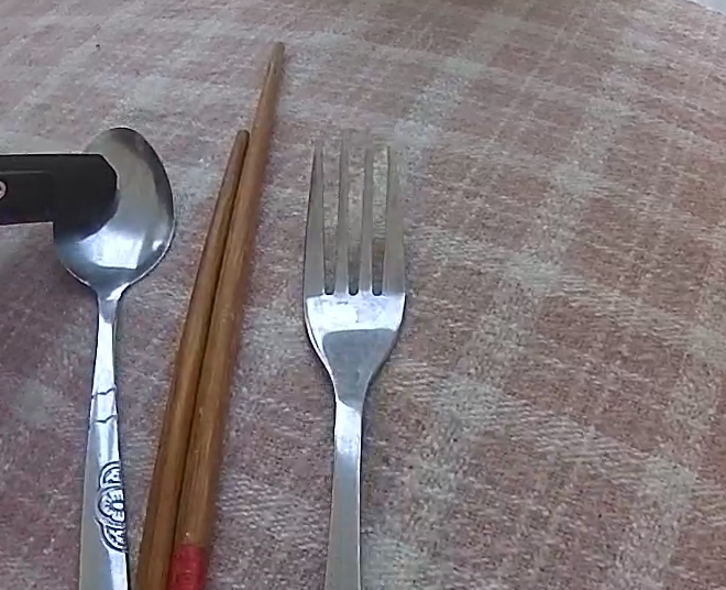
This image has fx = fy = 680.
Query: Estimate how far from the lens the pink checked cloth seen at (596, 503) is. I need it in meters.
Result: I'd estimate 0.131 m.
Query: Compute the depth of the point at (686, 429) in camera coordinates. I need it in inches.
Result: Depth: 5.5 in.
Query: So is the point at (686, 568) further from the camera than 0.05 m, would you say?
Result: Yes.
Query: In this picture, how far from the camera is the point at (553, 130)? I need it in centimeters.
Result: Somewhere near 19.9 cm.
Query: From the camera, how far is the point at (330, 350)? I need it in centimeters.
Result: Looks like 15.5 cm.
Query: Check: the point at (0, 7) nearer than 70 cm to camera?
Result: Yes.
